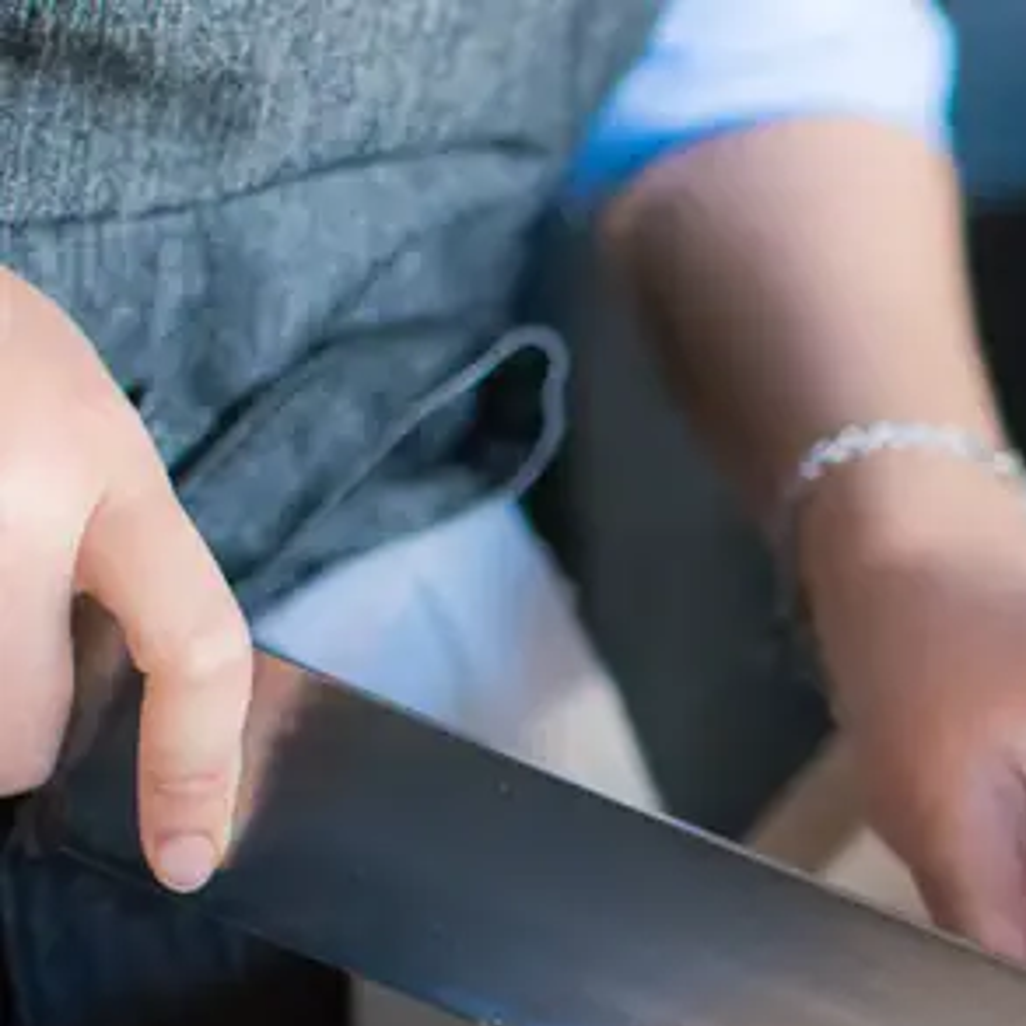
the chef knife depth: 59 cm.
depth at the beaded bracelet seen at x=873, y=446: 68 cm.
